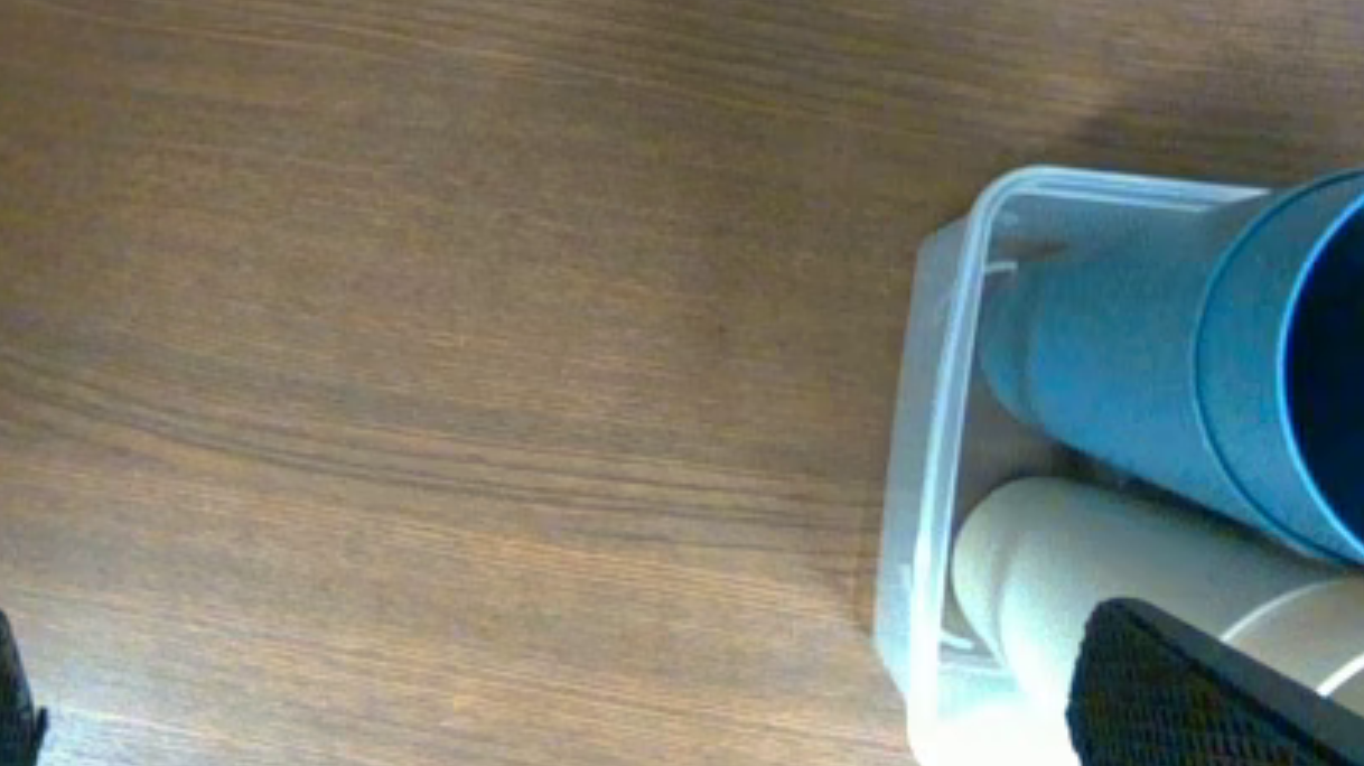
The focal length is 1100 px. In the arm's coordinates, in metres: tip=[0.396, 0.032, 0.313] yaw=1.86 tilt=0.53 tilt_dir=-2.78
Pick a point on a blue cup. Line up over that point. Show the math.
Blue cup: pixel (1342, 354)
Spot straight below the gripper: (597, 430)
Error right in the picture ≈ 0.205 m
Error up in the picture ≈ 0.029 m
Picture right, in the arm's axes = (cos(yaw), sin(yaw)) = (cos(1.86), sin(1.86)) = (-0.285, 0.958)
Picture up, in the arm's axes = (-sin(yaw), cos(yaw)) = (-0.958, -0.285)
Move = error right × picture right + error up × picture up = 0.205 × (-0.285, 0.958) + 0.029 × (-0.958, -0.285) = (-0.086, 0.188) m
New position = tip + move = (0.396, 0.032) + (-0.086, 0.188) = (0.310, 0.220) m
Length of the move = √((-0.086)² + 0.188²) = 0.207 m
Lined up already (within 0.02 m)? 0.207 ≥ 0.02, so no
